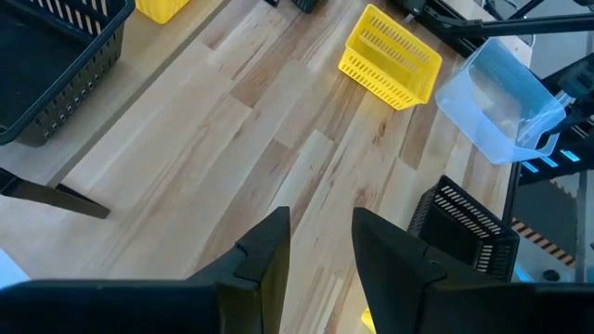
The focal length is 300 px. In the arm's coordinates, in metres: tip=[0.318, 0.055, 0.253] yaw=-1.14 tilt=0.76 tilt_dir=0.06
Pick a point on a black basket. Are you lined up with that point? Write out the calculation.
Black basket: at (62, 33)
Where the gripper would land if lowered straight down: (232, 261)
Offset right in the picture ≈ -0.153 m
Offset up in the picture ≈ 0.148 m
Picture right, in the arm's axes = (cos(yaw), sin(yaw)) = (cos(-1.14), sin(-1.14)) = (0.418, -0.909)
Picture up, in the arm's axes = (-sin(yaw), cos(yaw)) = (0.909, 0.418)
Move = offset right * picture right + offset up * picture up = -0.153 * (0.418, -0.909) + 0.148 * (0.909, 0.418) = (0.071, 0.201) m
Target = tip + move = (0.318, 0.055) + (0.071, 0.201) = (0.389, 0.256) m
Distance to move = sqrt(0.071^2 + 0.201^2) = 0.213 m
Lined up (within 0.02 m)? 0.213 >= 0.02, so no
